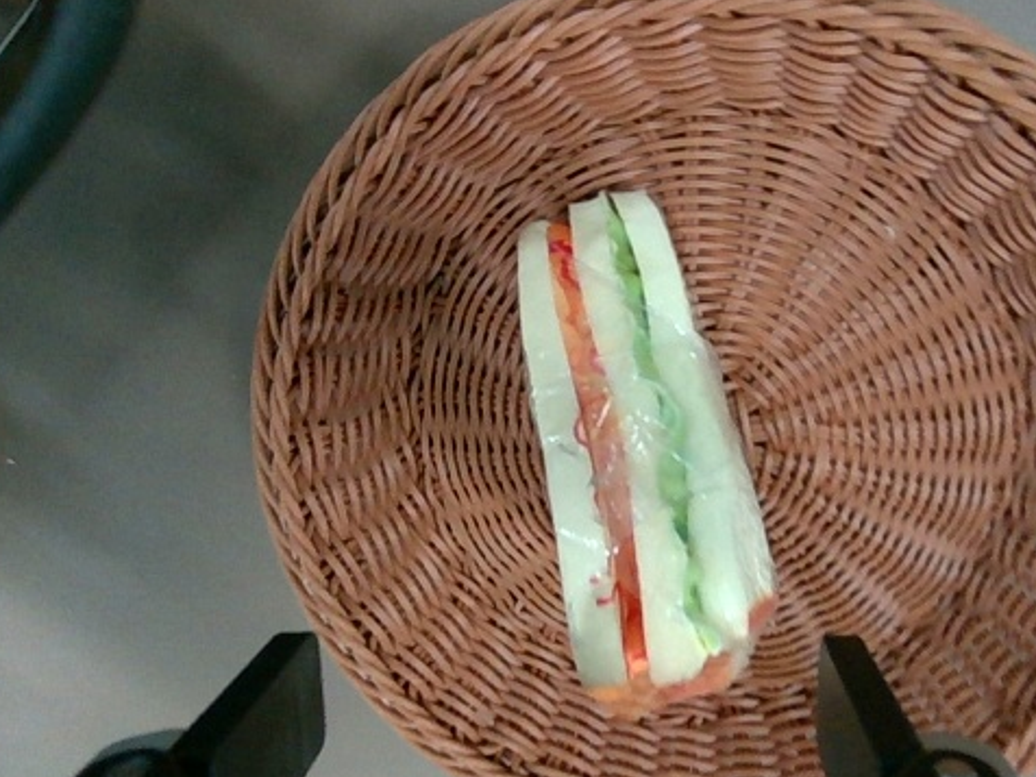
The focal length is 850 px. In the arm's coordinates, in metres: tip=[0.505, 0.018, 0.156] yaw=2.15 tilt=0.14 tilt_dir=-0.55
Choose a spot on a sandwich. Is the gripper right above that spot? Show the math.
Sandwich: at (640, 451)
Spot straight below the gripper: (610, 553)
Offset right in the picture ≈ 0.005 m
Offset up in the picture ≈ 0.019 m
Picture right, in the arm's axes = (cos(yaw), sin(yaw)) = (cos(2.15), sin(2.15)) = (-0.547, 0.837)
Picture up, in the arm's axes = (-sin(yaw), cos(yaw)) = (-0.837, -0.547)
Move = offset right · picture right + offset up · picture up = 0.005 · (-0.547, 0.837) + 0.019 · (-0.837, -0.547) = (-0.019, -0.006) m
Target = tip + move = (0.505, 0.018) + (-0.019, -0.006) = (0.486, 0.012) m
Length of the move = √((-0.019)² + (-0.006)²) = 0.01992 m
Lined up (within 0.02 m)? 0.01992 < 0.02, so yes
